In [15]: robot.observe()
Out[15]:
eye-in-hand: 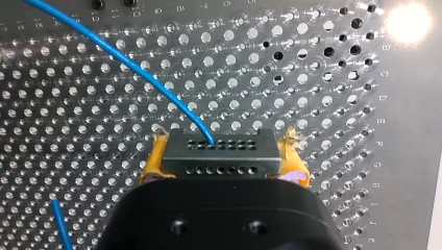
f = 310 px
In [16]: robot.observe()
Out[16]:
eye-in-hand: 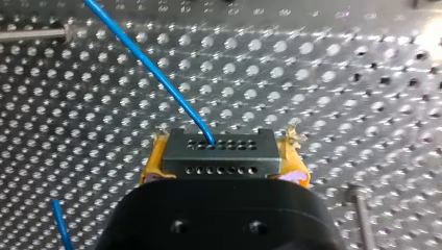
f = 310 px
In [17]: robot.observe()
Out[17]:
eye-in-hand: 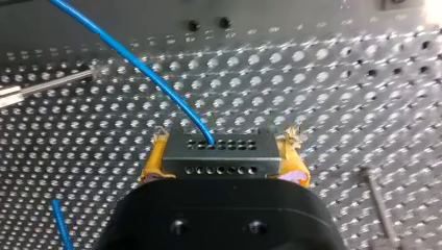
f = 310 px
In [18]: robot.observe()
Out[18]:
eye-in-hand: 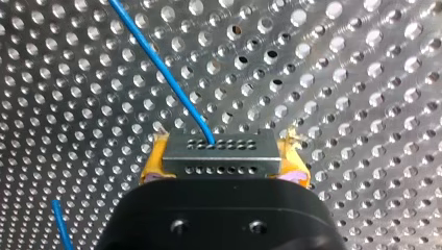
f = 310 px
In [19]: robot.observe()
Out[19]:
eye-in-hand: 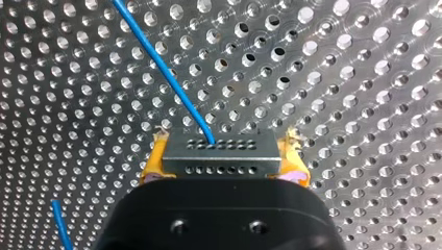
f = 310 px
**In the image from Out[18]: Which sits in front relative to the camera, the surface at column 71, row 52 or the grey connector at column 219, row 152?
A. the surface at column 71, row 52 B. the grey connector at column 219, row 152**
B.

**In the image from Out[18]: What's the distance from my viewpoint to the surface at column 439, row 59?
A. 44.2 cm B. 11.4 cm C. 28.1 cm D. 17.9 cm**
D.

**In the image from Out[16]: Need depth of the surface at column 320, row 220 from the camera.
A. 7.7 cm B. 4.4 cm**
A.

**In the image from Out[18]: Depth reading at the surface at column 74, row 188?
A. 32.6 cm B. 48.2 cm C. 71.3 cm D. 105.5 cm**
A.

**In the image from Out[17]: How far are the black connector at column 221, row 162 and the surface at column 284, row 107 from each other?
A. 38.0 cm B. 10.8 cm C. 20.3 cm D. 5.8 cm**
C.

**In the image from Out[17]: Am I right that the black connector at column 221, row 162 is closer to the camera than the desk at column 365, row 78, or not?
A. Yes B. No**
A.

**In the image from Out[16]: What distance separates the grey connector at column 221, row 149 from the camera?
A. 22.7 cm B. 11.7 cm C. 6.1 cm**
B.

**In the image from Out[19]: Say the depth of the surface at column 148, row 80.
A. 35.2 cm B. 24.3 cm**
B.

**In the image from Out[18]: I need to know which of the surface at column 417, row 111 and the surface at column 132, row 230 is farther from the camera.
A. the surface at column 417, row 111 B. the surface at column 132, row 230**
A.

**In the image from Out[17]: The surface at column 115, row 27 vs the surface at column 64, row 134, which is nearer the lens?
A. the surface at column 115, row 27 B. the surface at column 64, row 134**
A.

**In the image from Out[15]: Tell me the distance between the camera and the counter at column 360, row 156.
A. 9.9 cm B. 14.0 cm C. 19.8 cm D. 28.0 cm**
D.

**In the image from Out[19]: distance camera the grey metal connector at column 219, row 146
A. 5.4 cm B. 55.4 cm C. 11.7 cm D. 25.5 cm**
C.

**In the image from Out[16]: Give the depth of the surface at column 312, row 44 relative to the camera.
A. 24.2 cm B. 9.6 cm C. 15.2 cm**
A.

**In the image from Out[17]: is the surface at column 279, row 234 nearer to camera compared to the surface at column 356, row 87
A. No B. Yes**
B.

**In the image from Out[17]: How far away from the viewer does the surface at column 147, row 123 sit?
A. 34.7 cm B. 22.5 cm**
A.

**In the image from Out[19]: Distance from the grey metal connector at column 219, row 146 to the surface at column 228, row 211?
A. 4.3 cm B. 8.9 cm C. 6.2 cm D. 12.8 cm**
A.

